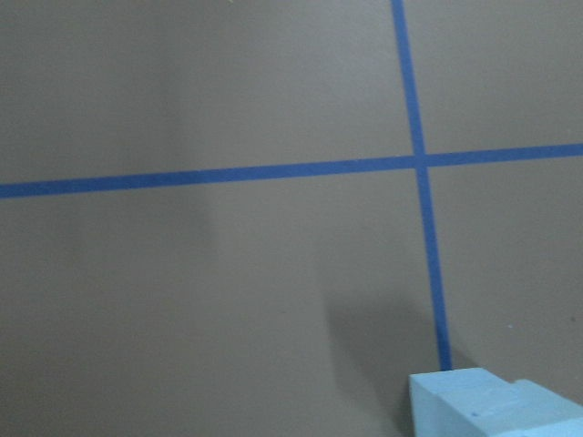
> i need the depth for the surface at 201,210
Its depth is about 32.8 centimetres.
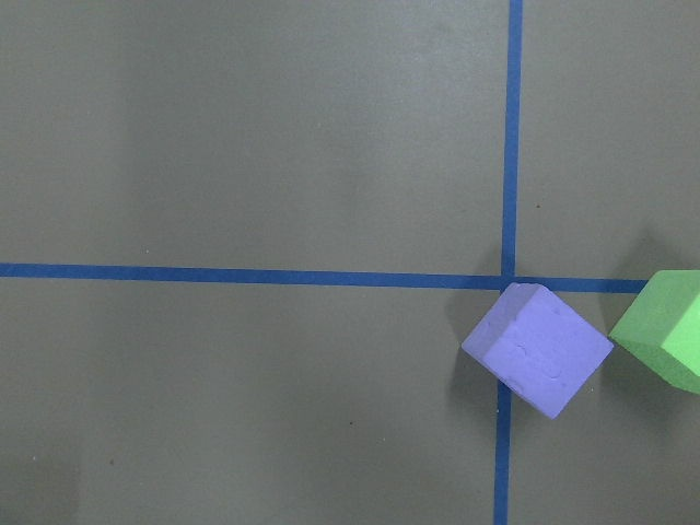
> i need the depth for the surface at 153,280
Its depth is about 36.5 centimetres.
